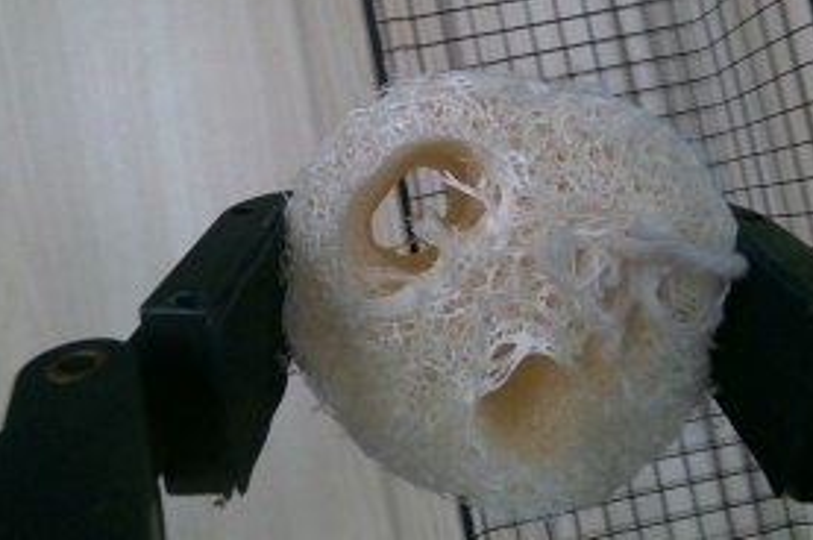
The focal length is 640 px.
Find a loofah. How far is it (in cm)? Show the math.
Pixel: (500, 344)
Endpoints: (289, 223), (704, 349)
Size in pixels = sqrt((704 - 289)^2 + (349 - 223)^2) = 434 px
Physical size ≈ 5.2 cm
Distance = focal length * physical size / size in pixels = 640 * 5.2 / 434 = 7.7 cm
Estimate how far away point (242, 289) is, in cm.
7.1
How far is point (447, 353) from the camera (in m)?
0.072
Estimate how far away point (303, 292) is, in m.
0.079
